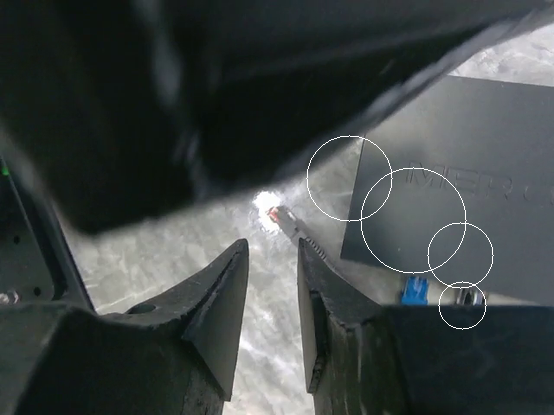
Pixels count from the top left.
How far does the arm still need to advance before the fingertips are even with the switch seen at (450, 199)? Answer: about 2.6 cm
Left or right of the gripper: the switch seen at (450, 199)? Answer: right
